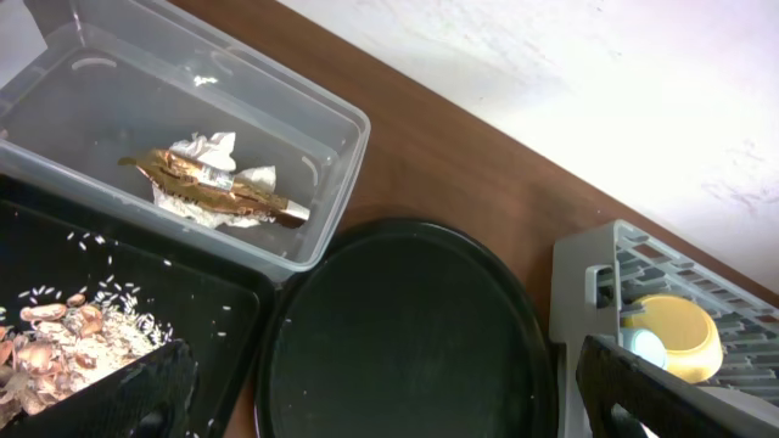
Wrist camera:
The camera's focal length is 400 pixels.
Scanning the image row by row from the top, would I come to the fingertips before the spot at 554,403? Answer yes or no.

yes

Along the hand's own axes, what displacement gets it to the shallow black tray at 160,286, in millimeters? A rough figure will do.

214mm to the left, 143mm down, 229mm forward

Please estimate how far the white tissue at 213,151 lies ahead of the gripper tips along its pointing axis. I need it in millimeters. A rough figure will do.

301mm

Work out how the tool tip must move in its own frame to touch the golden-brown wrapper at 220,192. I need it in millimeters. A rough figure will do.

162mm to the left, 70mm down, 278mm forward

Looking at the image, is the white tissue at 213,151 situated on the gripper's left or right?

left

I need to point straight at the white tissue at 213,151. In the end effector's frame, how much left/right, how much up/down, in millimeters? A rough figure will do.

172mm to the left, 36mm down

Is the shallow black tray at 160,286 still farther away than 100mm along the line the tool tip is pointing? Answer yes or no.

yes

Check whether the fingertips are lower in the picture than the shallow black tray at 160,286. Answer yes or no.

yes

